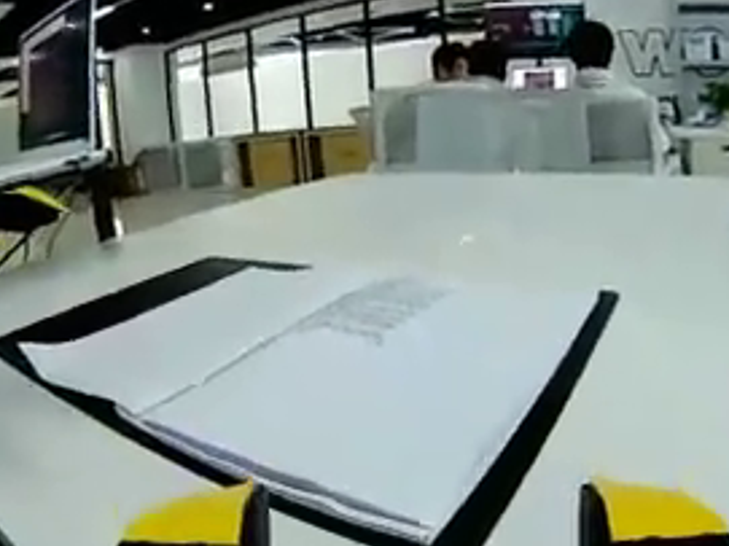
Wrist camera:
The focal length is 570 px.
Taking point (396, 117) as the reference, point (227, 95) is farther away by 3.87 meters.
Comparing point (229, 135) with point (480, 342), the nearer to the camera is point (480, 342).
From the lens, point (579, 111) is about 1.32 meters away.
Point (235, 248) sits 0.74 meters from the camera.
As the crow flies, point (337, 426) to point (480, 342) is 0.13 meters.
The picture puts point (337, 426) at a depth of 0.27 meters.
